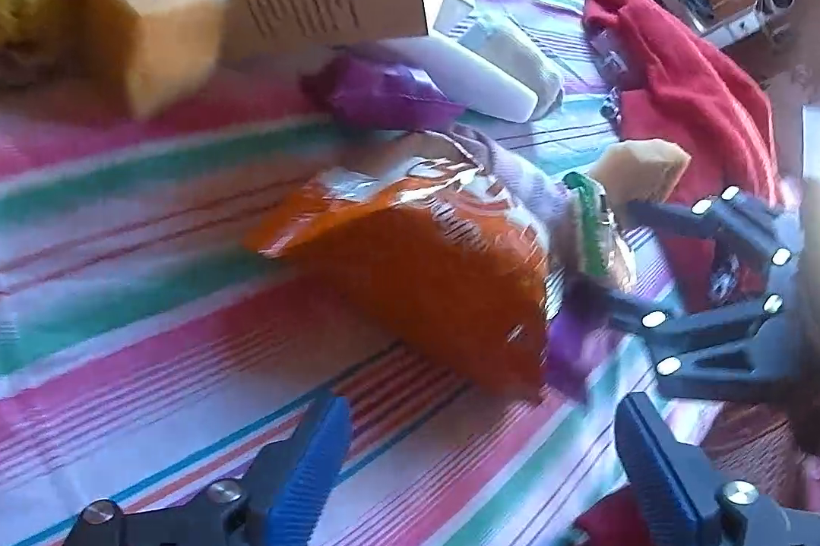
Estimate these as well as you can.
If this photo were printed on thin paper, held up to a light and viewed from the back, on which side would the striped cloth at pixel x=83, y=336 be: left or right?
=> Right
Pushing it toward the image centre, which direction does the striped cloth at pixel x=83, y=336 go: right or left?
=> Right
